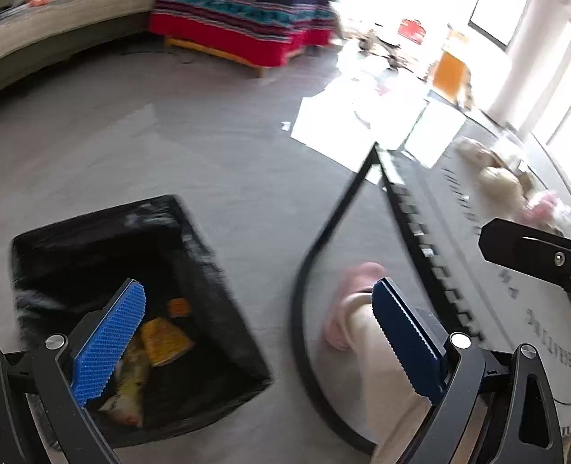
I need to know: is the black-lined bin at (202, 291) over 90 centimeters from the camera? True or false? false
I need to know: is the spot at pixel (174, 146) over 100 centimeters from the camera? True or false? false
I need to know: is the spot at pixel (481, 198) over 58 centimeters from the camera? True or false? false
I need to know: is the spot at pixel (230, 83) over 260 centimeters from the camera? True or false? false
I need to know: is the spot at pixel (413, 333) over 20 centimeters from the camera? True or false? false
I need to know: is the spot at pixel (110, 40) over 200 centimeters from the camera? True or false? false
